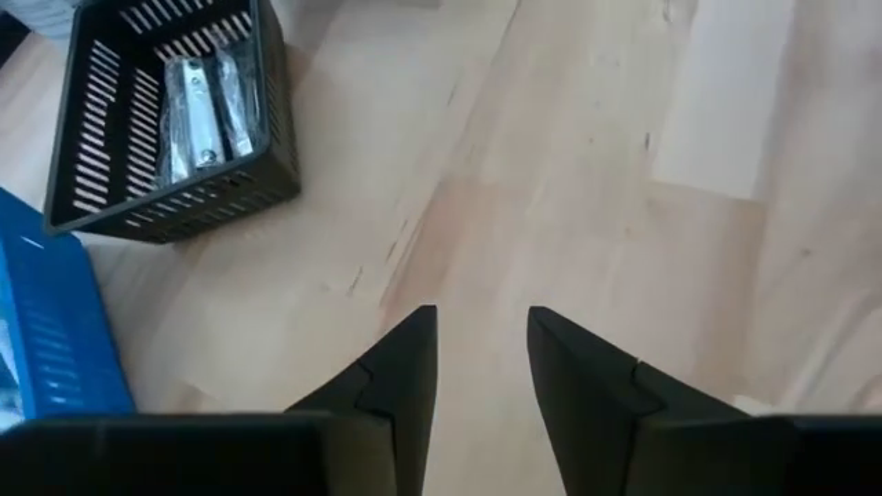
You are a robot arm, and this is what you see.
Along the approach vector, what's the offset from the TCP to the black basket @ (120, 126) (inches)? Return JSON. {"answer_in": 6.3}
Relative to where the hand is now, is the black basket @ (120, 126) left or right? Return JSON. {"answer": "left"}
